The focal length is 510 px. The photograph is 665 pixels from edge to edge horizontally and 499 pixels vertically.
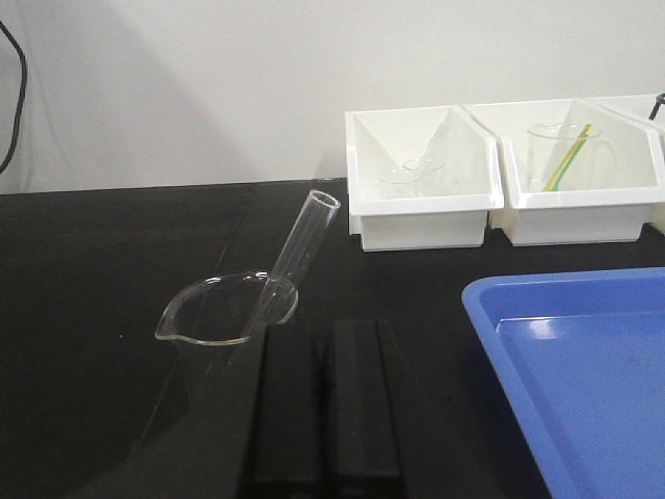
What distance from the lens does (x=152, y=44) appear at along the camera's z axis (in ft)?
2.413

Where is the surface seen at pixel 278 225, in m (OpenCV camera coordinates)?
(-0.048, -0.008, 0.642)

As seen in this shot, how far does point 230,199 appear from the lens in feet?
2.429

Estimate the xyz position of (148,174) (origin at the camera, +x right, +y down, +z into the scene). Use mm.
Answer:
(-268, -92, 817)

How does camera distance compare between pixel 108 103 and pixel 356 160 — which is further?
pixel 108 103

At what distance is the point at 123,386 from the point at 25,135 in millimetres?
576

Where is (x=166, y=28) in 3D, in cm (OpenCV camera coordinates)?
(-21.2, -28.8, 72.6)

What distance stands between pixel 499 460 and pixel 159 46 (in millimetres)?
679

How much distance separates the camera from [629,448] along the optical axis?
298mm

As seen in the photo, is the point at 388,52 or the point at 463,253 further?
the point at 388,52

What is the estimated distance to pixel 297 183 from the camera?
784mm

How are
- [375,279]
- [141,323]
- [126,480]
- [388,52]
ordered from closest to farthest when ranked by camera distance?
[126,480], [141,323], [375,279], [388,52]

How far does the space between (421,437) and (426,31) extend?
71.7cm

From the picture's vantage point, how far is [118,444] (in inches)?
13.23

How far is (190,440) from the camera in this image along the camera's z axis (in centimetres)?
7.4

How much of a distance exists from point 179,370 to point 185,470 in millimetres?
352

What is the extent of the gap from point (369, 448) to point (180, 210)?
672mm

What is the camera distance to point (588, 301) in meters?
0.413

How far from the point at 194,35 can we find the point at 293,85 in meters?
0.154

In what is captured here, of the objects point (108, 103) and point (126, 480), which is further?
point (108, 103)

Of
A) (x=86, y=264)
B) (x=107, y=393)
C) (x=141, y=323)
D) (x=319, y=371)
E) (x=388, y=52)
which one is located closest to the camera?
(x=319, y=371)

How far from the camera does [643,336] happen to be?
1.278 feet

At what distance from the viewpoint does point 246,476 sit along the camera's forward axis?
67 mm
